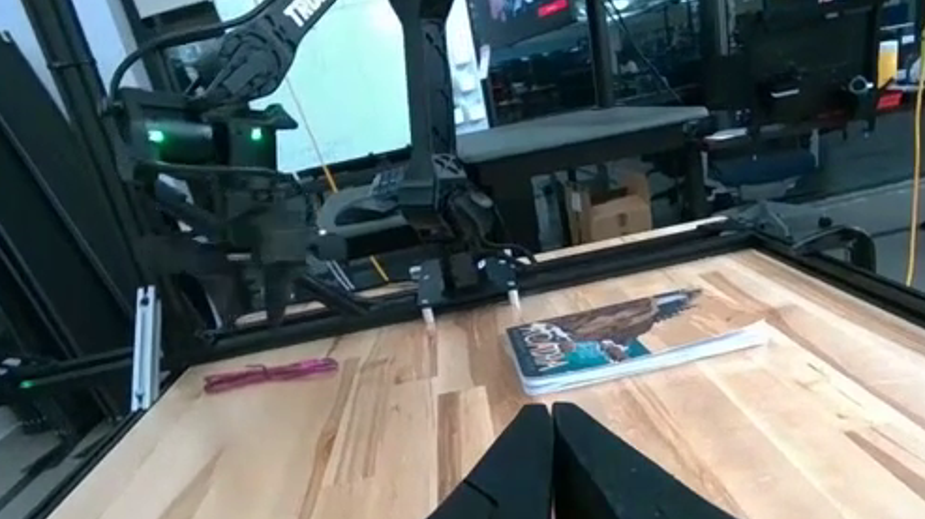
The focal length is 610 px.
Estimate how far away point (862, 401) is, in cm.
41.6
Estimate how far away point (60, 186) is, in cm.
262.0
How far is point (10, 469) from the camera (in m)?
2.45
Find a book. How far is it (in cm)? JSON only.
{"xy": [633, 338], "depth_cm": 56.2}
